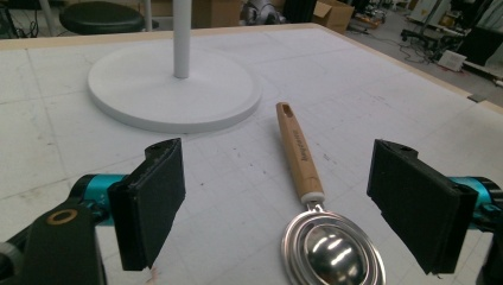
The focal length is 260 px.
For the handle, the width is 1.9 centimetres.
